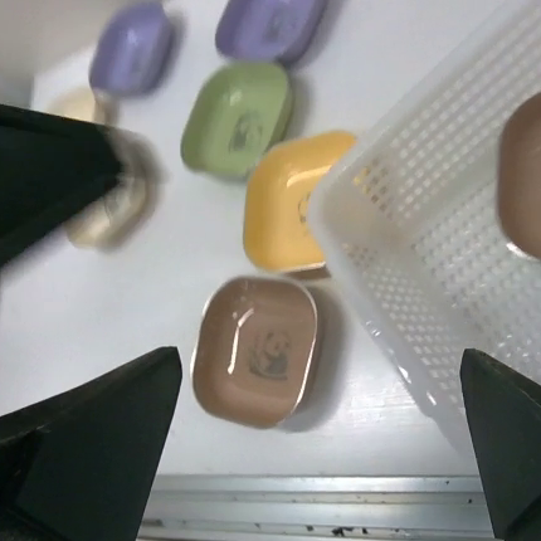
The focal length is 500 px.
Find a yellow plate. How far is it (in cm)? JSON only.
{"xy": [279, 242], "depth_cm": 53.0}
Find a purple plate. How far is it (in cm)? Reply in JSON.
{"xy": [257, 30], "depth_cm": 63.0}
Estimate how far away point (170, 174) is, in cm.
65.2
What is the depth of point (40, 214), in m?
0.113
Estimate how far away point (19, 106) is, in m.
0.936
